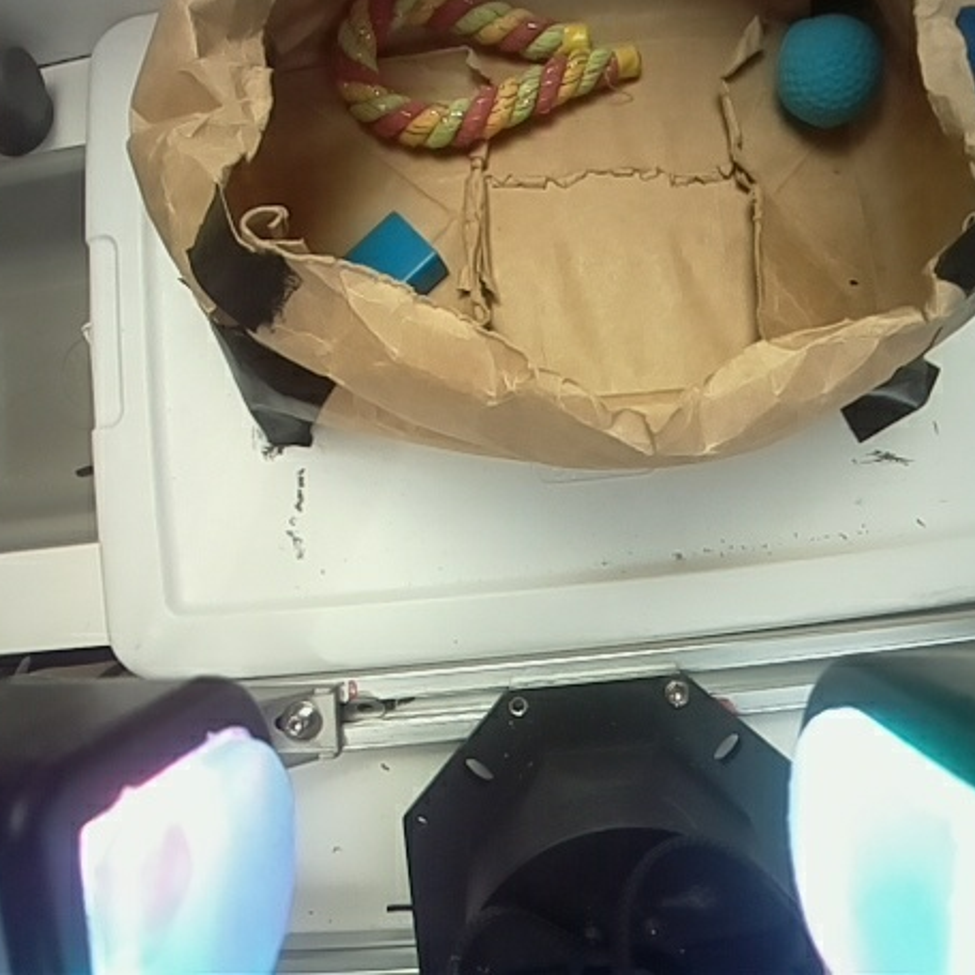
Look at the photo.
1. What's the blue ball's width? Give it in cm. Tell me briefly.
My estimate is 3.8 centimeters.
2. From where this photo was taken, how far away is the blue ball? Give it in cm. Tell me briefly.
It's 25.6 centimeters away.
